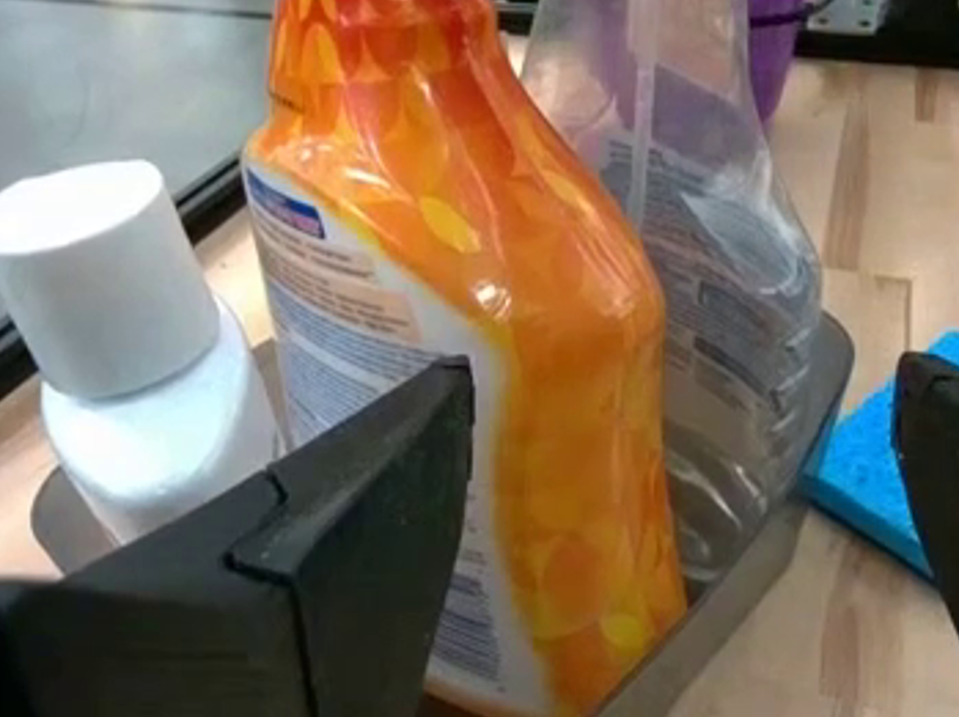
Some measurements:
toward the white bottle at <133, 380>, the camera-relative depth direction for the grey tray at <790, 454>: closer
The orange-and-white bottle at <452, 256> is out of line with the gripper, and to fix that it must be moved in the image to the right.
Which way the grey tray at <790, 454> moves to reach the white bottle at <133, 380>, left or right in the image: left.
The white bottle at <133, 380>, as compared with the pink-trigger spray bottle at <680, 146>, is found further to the left in the image.
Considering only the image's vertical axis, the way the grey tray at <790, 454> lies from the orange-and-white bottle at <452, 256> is down.
